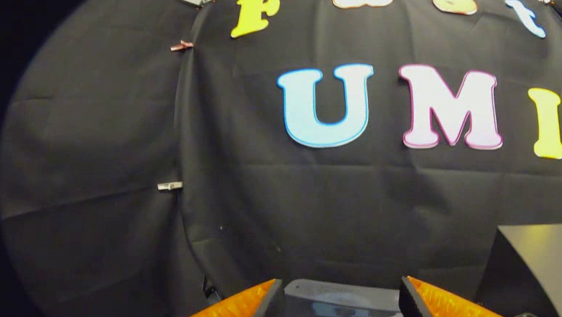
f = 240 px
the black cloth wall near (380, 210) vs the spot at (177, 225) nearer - the black cloth wall near (380, 210)
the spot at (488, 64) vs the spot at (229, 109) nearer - the spot at (488, 64)
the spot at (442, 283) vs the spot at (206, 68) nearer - the spot at (442, 283)
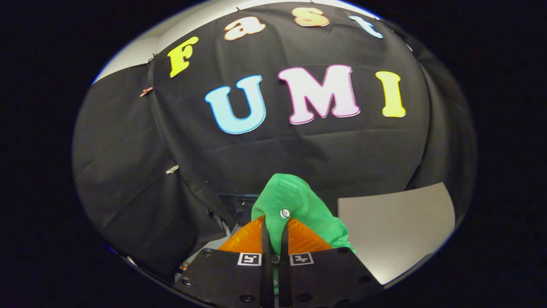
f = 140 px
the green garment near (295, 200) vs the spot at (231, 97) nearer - the green garment near (295, 200)
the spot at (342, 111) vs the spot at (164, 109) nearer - the spot at (342, 111)
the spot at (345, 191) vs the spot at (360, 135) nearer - the spot at (360, 135)
